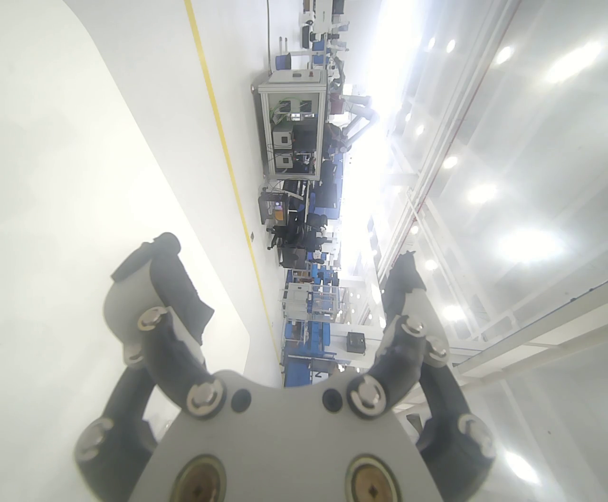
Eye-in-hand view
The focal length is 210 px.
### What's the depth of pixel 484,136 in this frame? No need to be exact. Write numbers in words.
Twelve feet.

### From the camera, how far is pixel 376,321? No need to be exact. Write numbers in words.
Twenty feet.

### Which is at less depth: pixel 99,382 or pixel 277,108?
Pixel 99,382.

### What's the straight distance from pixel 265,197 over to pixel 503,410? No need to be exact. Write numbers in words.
Seventeen feet.

